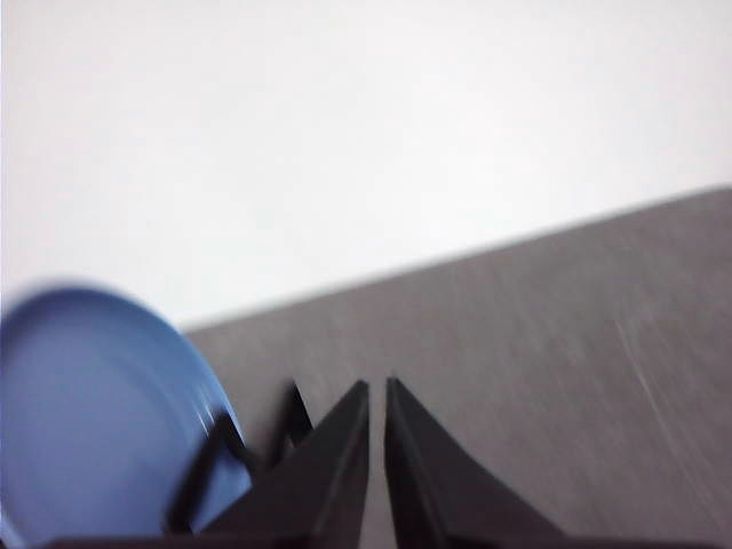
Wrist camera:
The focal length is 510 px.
Out of the point at (402,108) and the point at (609,341), which one is the farther away? Return JSON.
=> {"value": "point at (402,108)"}
Can you estimate how far the point at (80,434) is from the point at (556,21) (millimeters)? Return JSON.
=> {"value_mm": 615}
depth from camera for the point at (80,434)
(Unit: millimeters) Return JSON.
=> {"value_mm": 286}
